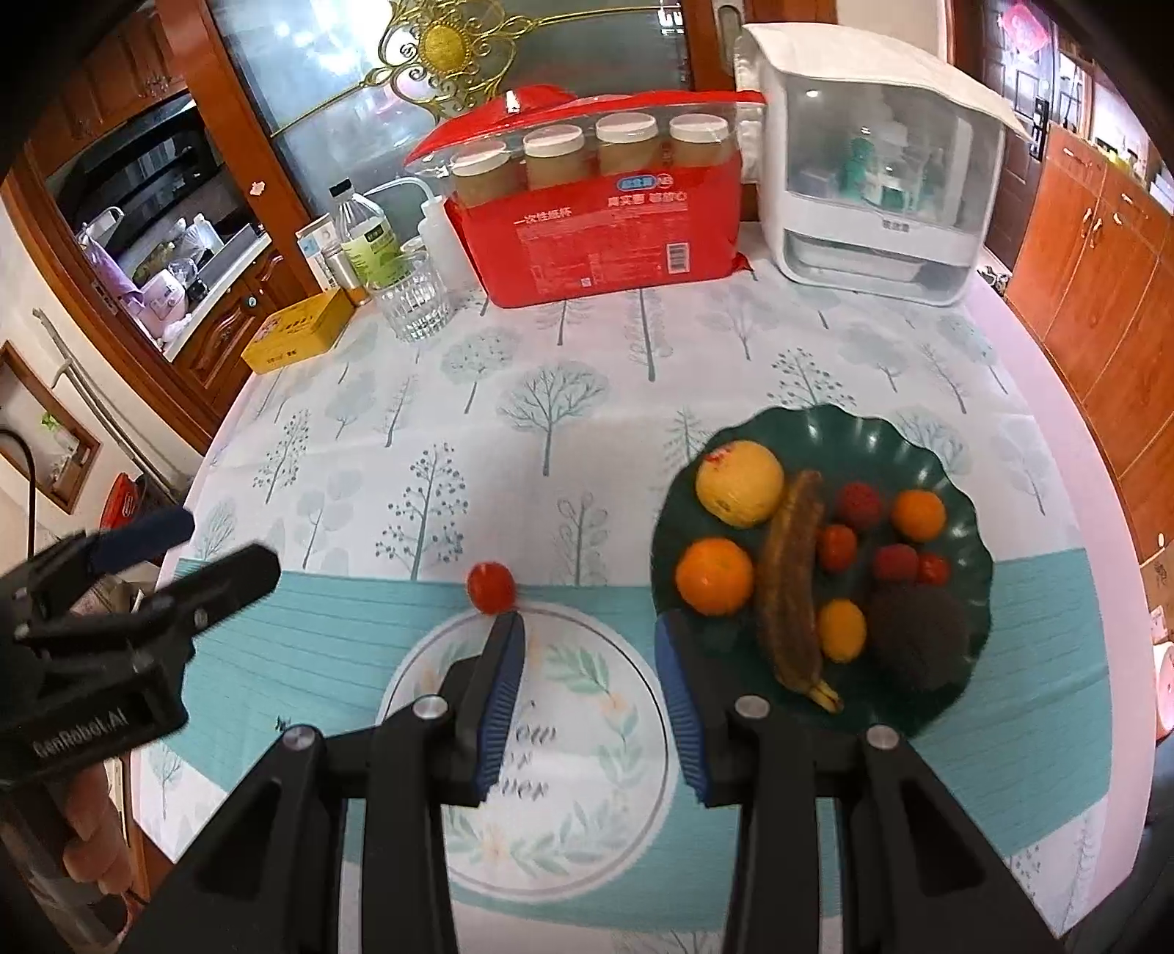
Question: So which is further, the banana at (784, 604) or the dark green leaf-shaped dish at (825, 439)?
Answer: the dark green leaf-shaped dish

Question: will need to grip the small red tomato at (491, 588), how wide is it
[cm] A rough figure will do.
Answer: 3cm

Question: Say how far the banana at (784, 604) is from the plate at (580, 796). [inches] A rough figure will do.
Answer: 6in

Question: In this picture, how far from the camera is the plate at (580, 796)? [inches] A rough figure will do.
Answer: 9in

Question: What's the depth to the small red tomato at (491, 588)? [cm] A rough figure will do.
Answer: 28cm

